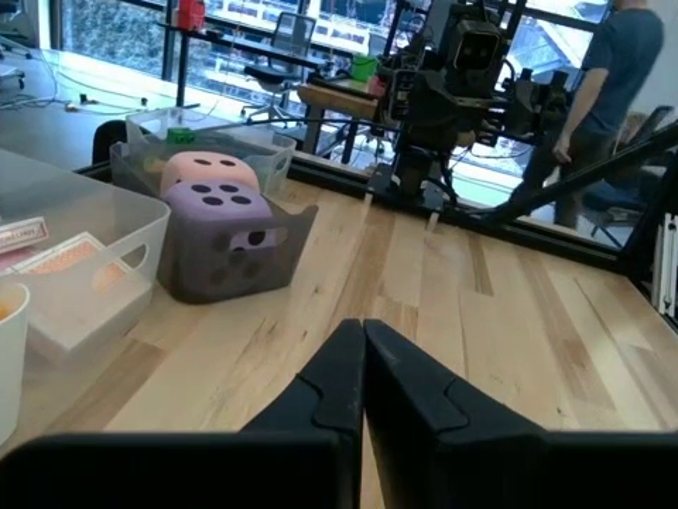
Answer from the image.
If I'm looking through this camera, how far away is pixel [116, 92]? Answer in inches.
Pixel [116, 92] sits about 167.6in away.
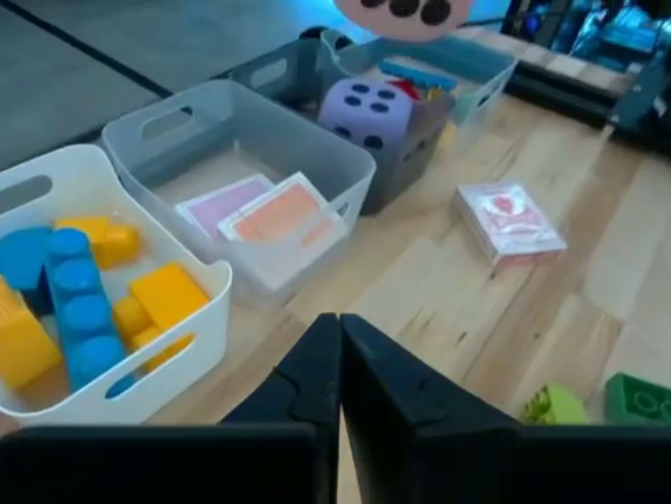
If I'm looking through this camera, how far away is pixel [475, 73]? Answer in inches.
Pixel [475, 73] sits about 24.6in away.
